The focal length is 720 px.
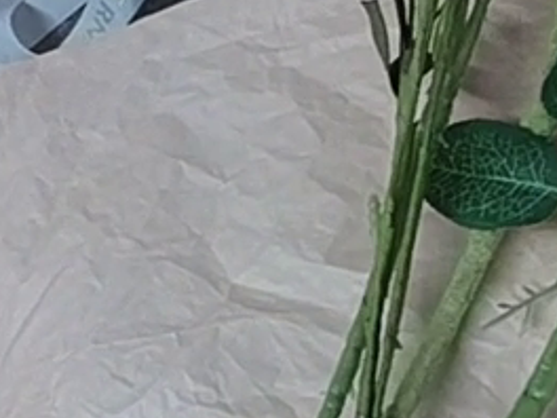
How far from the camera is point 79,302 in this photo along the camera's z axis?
22.3 centimetres

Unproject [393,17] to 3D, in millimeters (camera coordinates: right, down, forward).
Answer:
(38, -66, 240)

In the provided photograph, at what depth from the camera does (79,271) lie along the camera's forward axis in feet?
0.752

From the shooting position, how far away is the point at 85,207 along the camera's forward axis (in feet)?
0.792

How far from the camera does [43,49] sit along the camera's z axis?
0.964 ft

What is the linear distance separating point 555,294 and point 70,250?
153mm

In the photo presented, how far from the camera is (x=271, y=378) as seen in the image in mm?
188

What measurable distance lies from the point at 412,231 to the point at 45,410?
124 millimetres

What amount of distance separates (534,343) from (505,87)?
0.083 metres

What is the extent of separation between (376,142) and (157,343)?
88mm

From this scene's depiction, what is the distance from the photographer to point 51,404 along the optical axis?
0.684 feet

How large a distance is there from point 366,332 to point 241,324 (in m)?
0.044

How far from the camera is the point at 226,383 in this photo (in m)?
0.191

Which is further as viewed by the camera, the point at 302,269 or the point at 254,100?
the point at 254,100

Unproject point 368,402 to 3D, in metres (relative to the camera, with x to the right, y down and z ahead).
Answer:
(0.020, 0.044, 0.158)

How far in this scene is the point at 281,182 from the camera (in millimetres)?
220

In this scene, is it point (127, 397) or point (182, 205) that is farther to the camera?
point (182, 205)

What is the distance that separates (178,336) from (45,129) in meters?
0.109

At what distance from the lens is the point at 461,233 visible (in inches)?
7.51

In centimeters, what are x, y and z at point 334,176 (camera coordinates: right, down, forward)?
(1.7, -1.0, 21.4)
